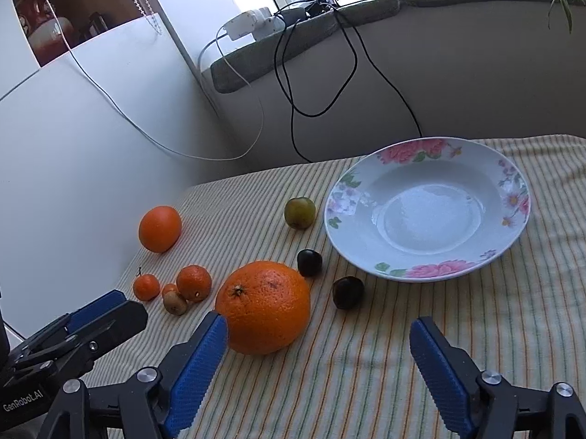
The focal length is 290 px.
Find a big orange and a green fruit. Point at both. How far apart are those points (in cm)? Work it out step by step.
Big orange: pixel (263, 307), depth ≈ 17.7 cm
Green fruit: pixel (300, 213), depth ≈ 28.6 cm
Difference in the image plane ≈ 7.3 cm
Depth difference = 28.6 − 17.7 = 10.9 cm
Total distance = √(difference in the image plane² + depth difference²) = √(7.3² + 10.9²) = 13.1 cm
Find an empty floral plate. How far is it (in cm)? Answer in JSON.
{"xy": [427, 207], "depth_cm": 24.5}
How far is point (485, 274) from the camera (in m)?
0.182
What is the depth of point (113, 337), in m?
0.117
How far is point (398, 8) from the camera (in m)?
0.321
